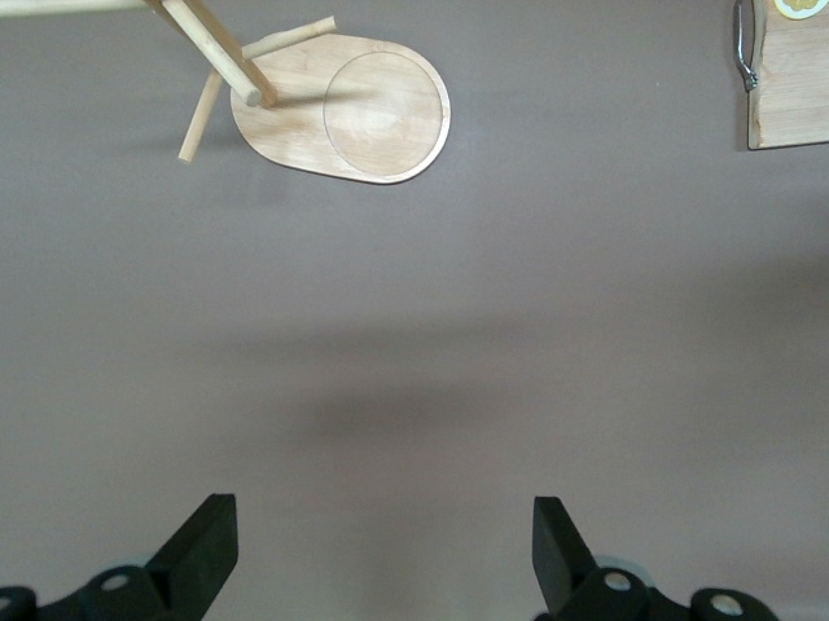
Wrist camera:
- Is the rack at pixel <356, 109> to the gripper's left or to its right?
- left
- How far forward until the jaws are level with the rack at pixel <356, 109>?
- approximately 36.1 cm
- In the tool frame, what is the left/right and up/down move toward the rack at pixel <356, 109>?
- left: 5.2 cm; up: 24.0 cm
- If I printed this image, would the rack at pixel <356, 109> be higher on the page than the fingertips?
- yes
